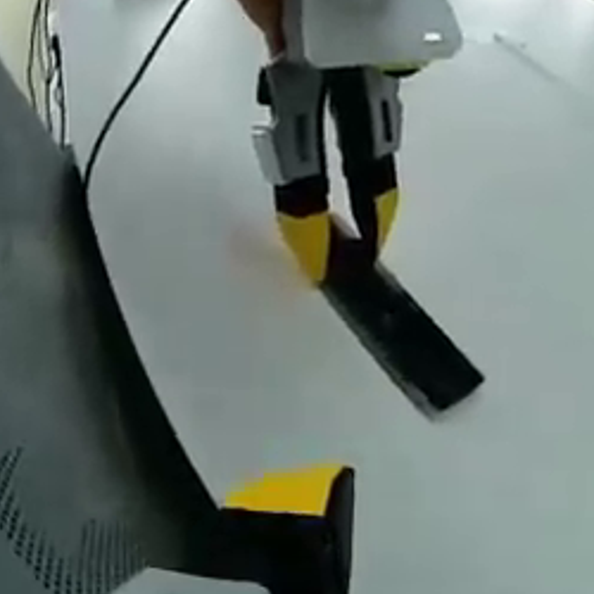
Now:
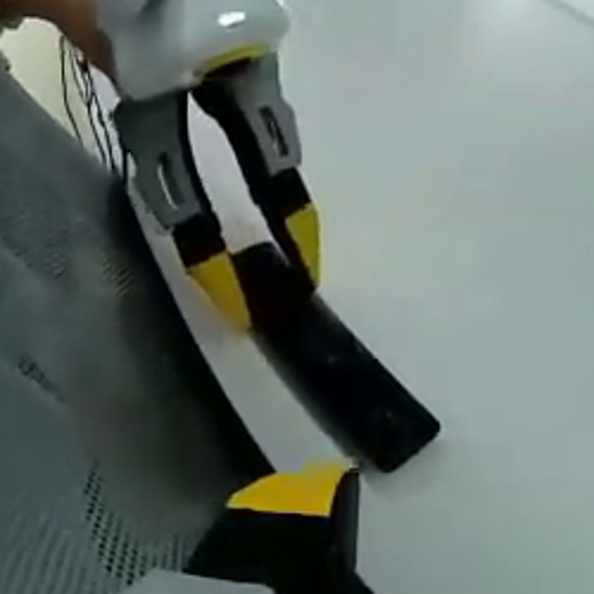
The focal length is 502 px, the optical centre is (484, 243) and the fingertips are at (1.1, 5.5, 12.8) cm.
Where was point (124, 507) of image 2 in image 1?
[33, 495]
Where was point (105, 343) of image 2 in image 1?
[36, 314]
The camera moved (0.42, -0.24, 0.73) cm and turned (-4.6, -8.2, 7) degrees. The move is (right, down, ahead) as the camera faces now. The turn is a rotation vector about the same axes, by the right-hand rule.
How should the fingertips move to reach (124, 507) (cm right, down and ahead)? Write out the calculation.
In image 1: (33, 495)
Lens distortion: too large to triangulate
Depth by eye ≈ 16.7 cm
Right of the camera ≈ -17.0 cm
Down from the camera ≈ 12.5 cm
From the fingertips = (right, down, depth) - fingertips = (-17.0, 12.5, 16.7) - (1.1, 5.5, 12.8) = (-18.1, 7.0, 3.9) cm
Between the fingers? no
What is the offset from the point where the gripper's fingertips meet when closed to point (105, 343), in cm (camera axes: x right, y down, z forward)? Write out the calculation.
In image 1: (36, 314)
Lens distortion: too large to triangulate
Depth by eye ≈ 21.9 cm
Right of the camera ≈ -21.3 cm
Down from the camera ≈ 5.6 cm
From the fingertips = (right, down, depth) - fingertips = (-21.3, 5.6, 21.9) - (1.1, 5.5, 12.8) = (-22.4, 0.1, 9.1) cm
Between the fingers? no
